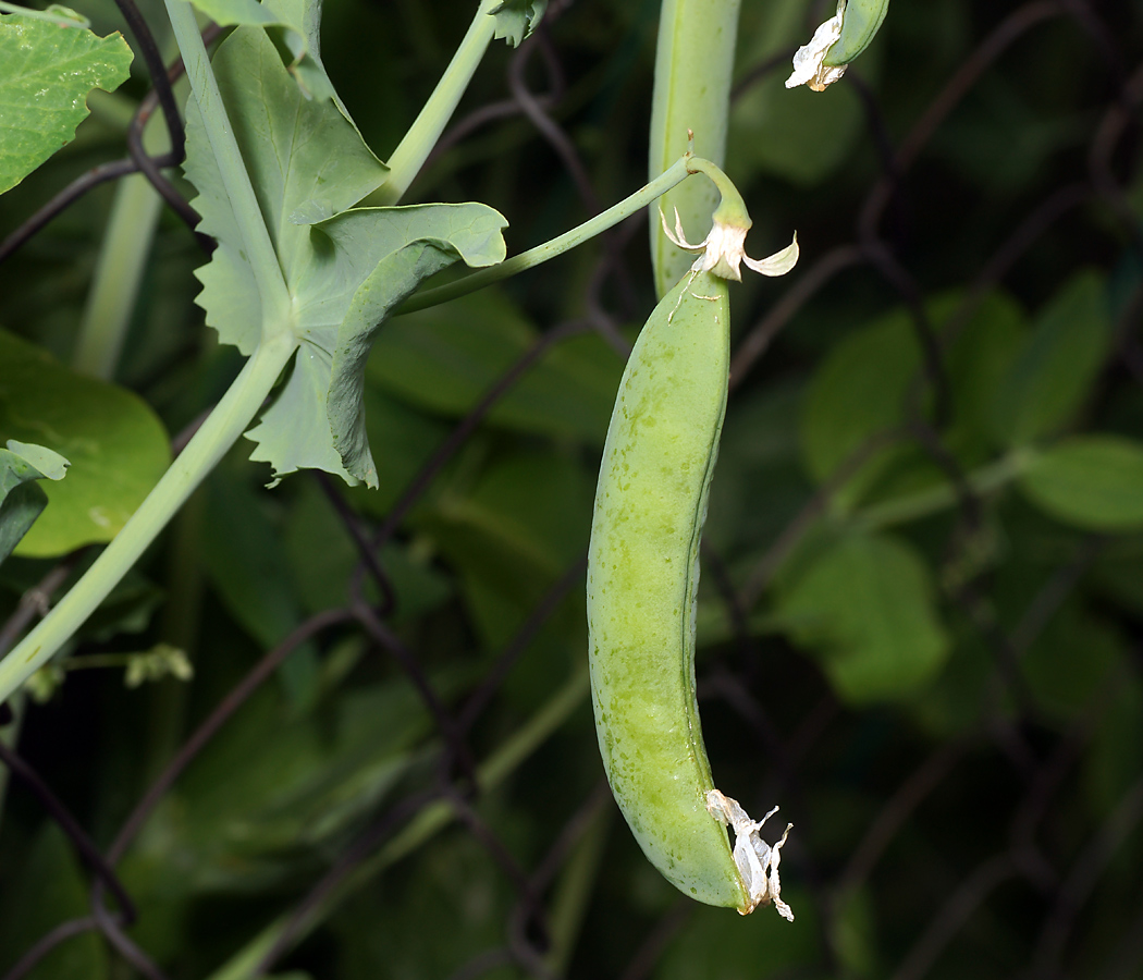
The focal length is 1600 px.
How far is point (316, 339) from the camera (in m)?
0.196
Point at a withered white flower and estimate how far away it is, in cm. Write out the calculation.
Position in the image: (752, 853)
Edge pixels: (715, 789), (789, 920)
Size in pixels = √((789 - 715)² + (920 - 789)²) = 150 px
True size ≈ 1.7 cm
Depth = focal length · true size / size in pixels = 1600 · 1.7 / 150 = 18.1 cm
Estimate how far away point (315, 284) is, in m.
0.195
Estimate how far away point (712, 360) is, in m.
0.178
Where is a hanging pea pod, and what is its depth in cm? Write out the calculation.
Position in the image: (667, 578)
Edge pixels: (673, 882), (696, 161)
Size in pixels = √((696 - 673)² + (882 - 161)²) = 721 px
True size ≈ 8.1 cm
Depth = focal length · true size / size in pixels = 1600 · 8.1 / 721 = 18.0 cm
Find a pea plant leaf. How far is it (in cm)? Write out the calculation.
Position in the image: (316, 250)
Edge pixels: (260, 31), (357, 480)
Size in pixels = √((357 - 260)² + (480 - 31)²) = 459 px
True size ≈ 5.5 cm
Depth = focal length · true size / size in pixels = 1600 · 5.5 / 459 = 19.2 cm
